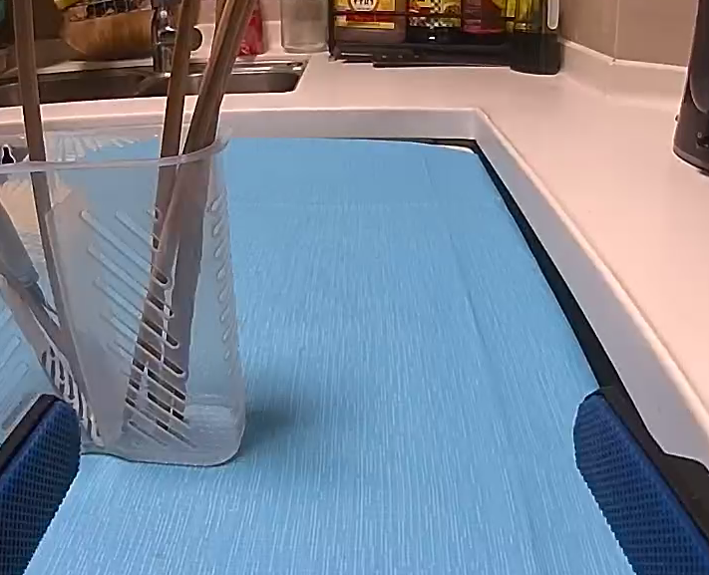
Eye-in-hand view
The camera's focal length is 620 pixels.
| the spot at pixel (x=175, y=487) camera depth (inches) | 10 |
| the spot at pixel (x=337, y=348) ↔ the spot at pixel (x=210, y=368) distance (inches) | 5 |
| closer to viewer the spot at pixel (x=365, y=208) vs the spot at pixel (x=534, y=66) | spot at pixel (x=365, y=208) |
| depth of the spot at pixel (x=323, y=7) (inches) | 44 |
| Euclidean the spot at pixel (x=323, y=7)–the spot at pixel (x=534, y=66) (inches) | 17 |
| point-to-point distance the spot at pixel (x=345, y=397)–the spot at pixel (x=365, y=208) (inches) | 10 |
